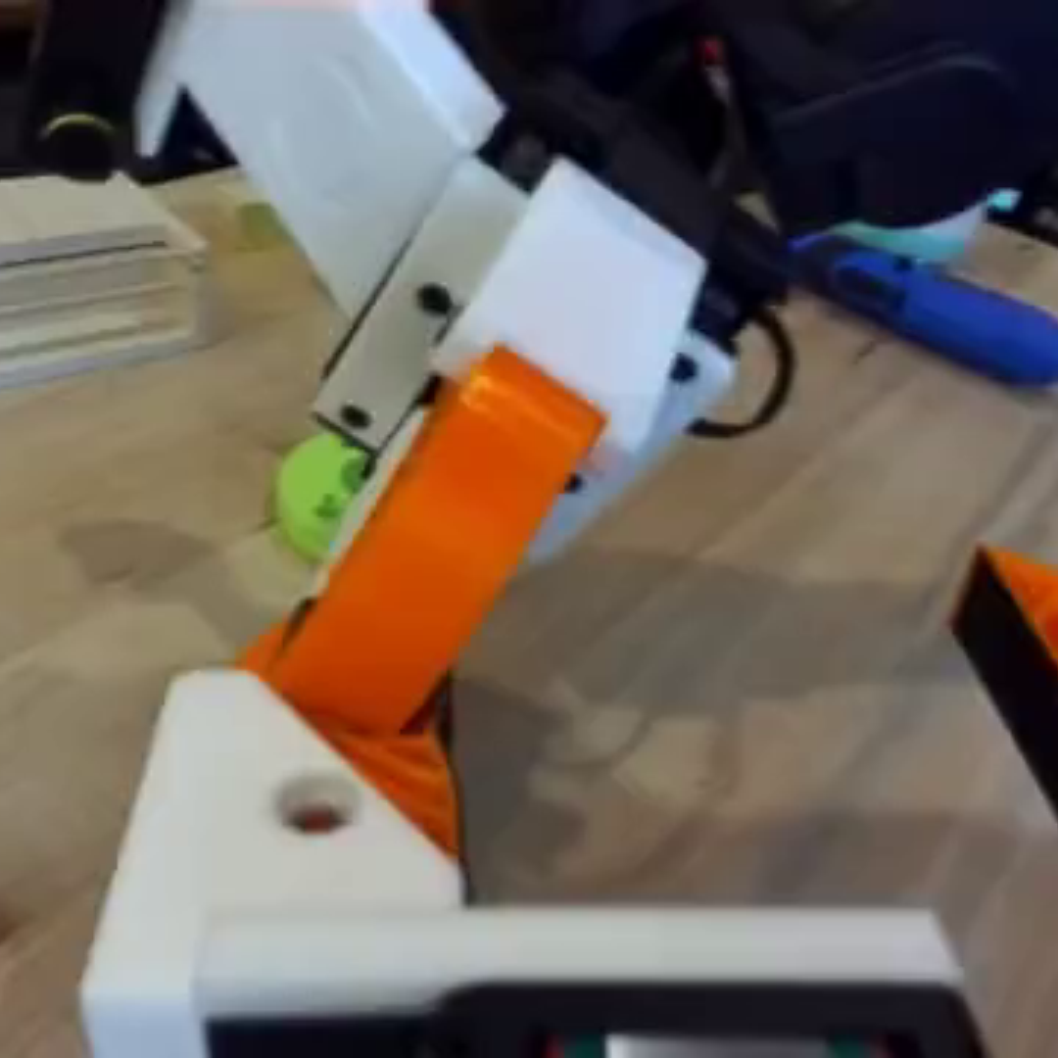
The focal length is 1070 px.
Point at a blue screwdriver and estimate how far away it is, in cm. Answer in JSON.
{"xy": [956, 318], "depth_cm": 65.4}
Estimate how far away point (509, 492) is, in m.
0.141
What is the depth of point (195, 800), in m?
0.135
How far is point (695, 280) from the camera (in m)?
0.182
